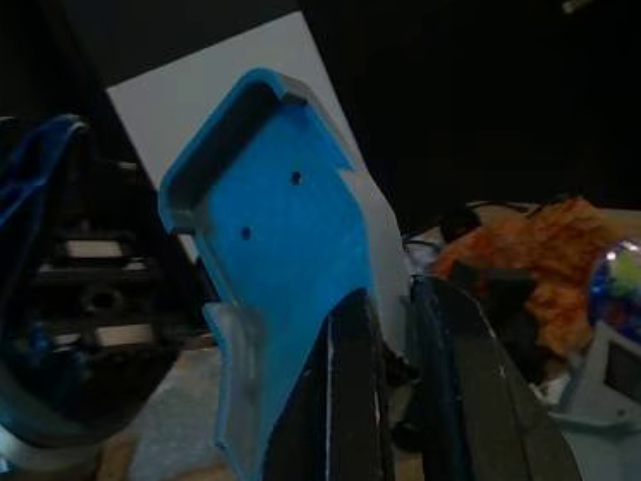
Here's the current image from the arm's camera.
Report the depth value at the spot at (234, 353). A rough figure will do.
~16 cm

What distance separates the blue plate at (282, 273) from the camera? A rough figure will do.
~16 cm

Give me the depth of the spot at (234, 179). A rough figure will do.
~20 cm

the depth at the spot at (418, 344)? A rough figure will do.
~10 cm

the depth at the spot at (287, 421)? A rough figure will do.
~8 cm

